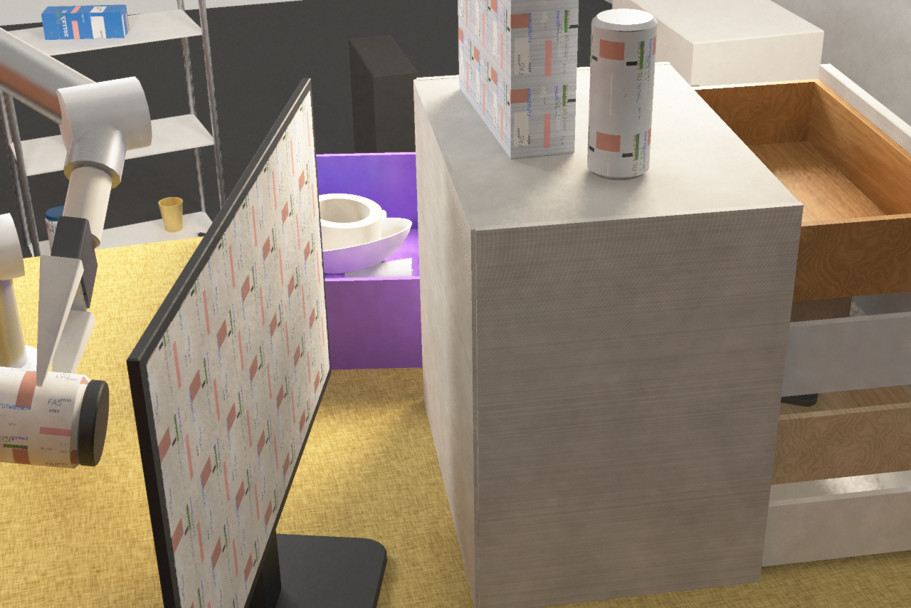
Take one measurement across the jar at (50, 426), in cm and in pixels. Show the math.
Actual size ≈ 8.5 cm
Edge pixels: (47, 466), (56, 372)
Size in the image = sqrt((56 - 47)^2 + (466 - 372)^2) = 94 px
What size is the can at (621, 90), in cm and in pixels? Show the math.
Actual size ≈ 14.0 cm
Edge pixels: (618, 180), (625, 9)
Size in the image = sqrt((625 - 618)^2 + (180 - 9)^2) = 171 px
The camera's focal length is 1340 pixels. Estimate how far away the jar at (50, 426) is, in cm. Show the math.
Distance from the camera = focal length * actual size / size in the image = 1340 * 8.5 / 94 = 121.2 cm
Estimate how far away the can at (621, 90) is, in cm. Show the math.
Distance from the camera = focal length * actual size / size in the image = 1340 * 14.0 / 171 = 109.7 cm
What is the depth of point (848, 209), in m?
1.289
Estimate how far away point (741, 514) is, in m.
1.215
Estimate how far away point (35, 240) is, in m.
3.587
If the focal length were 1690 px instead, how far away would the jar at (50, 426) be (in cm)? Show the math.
Distance from the camera = focal length * actual size / size in the image = 1690 * 8.5 / 94 = 152.8 cm
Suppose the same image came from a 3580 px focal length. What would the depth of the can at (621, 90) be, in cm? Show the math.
Distance from the camera = focal length * actual size / size in the image = 3580 * 14.0 / 171 = 293.1 cm
